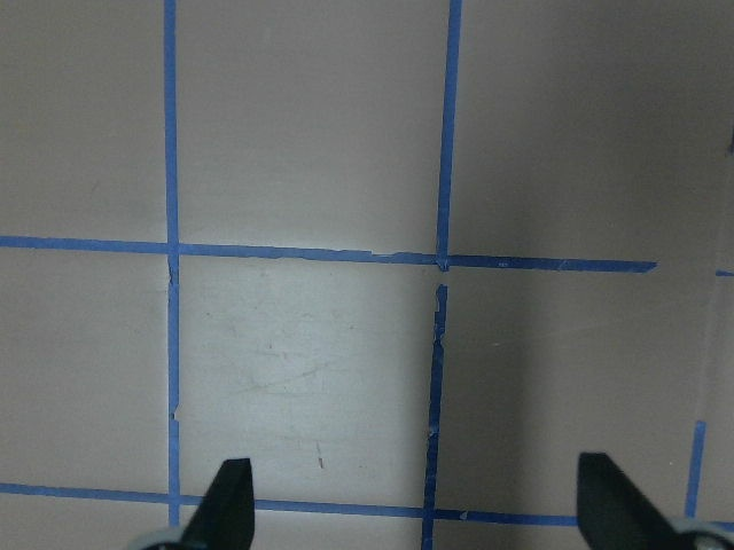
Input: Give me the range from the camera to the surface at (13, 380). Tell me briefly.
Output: The z-distance from the camera to the surface at (13, 380) is 0.498 metres.
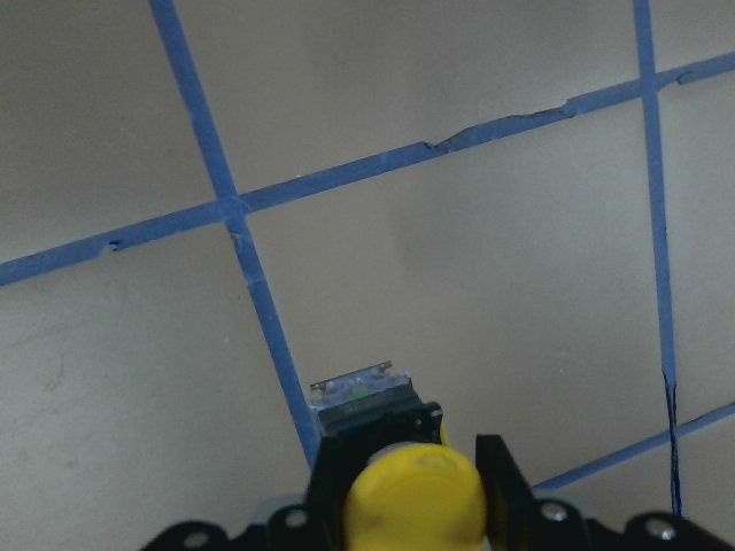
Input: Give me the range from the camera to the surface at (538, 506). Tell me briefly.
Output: The z-distance from the camera to the surface at (538, 506) is 0.114 metres.
